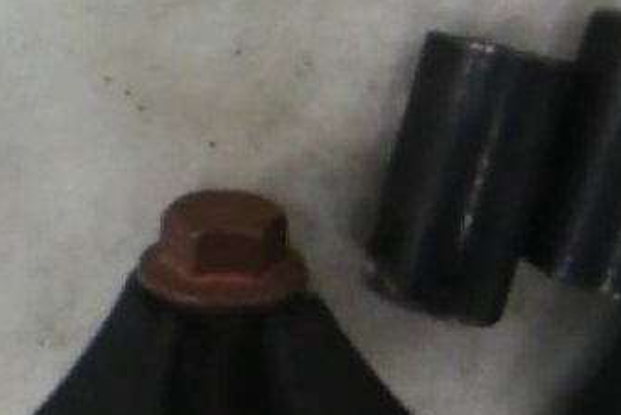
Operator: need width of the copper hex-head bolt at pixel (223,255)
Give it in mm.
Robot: 18
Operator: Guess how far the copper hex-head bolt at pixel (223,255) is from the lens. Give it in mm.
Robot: 107
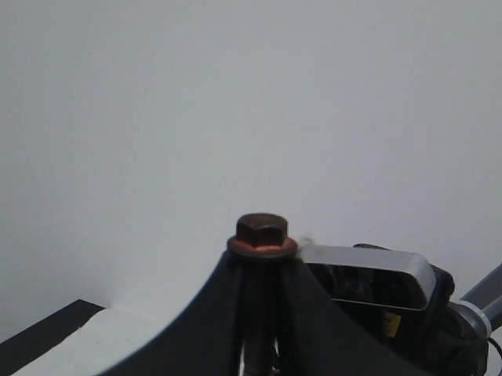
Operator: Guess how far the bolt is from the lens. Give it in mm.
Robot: 104
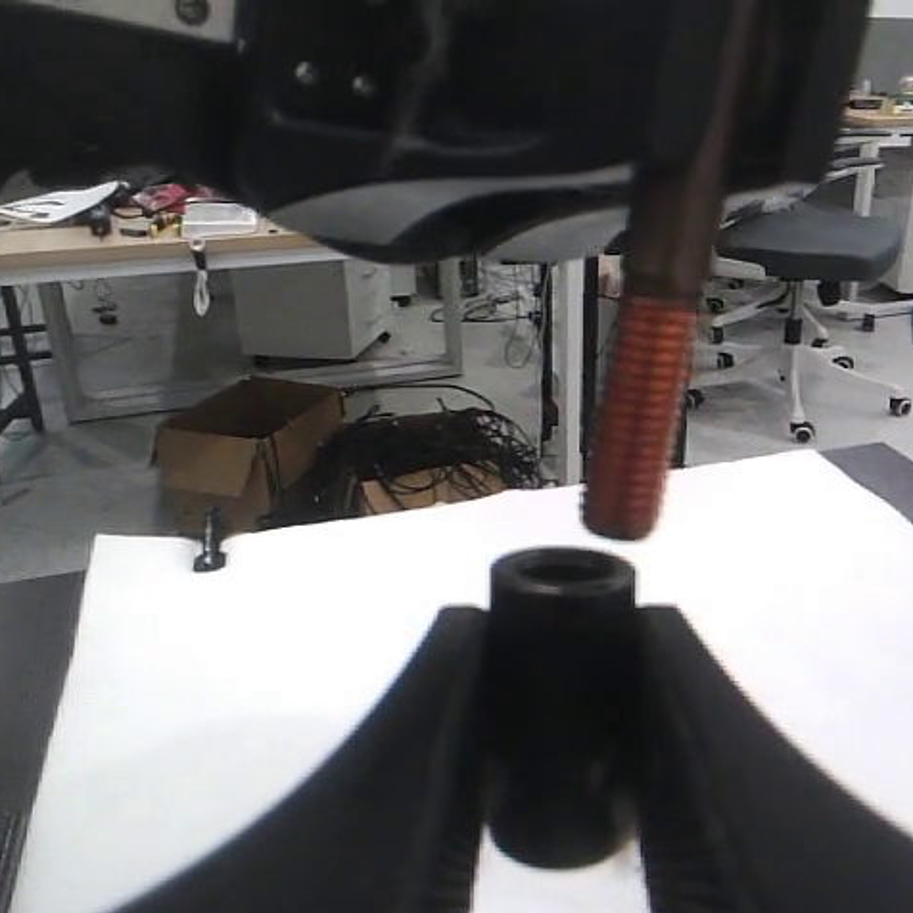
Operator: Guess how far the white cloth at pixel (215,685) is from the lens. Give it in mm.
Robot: 565
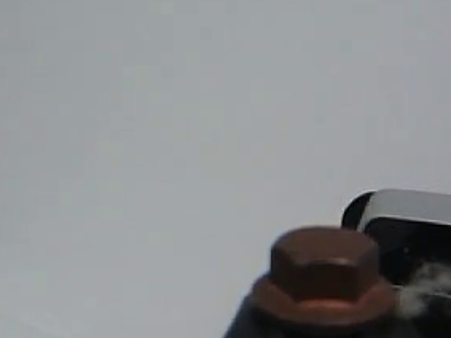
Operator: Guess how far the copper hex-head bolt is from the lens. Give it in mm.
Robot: 107
